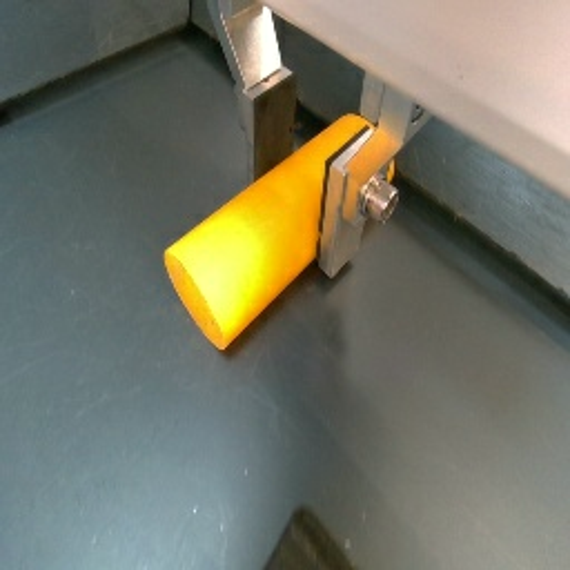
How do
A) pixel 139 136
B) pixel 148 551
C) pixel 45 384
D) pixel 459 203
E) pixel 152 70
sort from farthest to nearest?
pixel 152 70 > pixel 139 136 > pixel 459 203 > pixel 45 384 > pixel 148 551

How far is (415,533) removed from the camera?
101 millimetres

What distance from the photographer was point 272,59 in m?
0.142

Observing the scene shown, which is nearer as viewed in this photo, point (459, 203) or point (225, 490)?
point (225, 490)

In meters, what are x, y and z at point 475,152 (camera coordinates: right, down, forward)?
(0.084, -0.043, 0.147)

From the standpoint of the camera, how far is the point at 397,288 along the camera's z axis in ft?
0.471

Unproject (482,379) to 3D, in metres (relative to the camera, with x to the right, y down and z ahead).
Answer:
(0.074, 0.025, 0.126)

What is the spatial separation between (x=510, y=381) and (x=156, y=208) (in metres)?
0.152

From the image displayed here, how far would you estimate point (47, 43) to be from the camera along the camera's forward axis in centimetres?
18.4

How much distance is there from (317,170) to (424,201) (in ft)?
0.176

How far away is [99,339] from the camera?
12.4cm

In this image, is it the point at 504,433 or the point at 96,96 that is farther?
the point at 96,96

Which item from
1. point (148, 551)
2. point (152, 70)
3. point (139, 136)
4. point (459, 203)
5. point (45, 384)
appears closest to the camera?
point (148, 551)

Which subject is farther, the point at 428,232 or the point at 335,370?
the point at 428,232

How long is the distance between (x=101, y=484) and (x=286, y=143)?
123 millimetres

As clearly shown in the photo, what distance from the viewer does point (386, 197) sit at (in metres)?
0.120

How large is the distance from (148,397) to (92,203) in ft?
0.262

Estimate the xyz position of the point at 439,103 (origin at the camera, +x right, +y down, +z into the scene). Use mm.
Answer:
(30, -26, 64)

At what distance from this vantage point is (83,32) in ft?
0.634

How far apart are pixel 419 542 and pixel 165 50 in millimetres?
238

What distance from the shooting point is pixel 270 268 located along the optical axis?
0.398 feet

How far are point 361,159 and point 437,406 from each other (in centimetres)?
6.9

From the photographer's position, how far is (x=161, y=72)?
21.2 centimetres
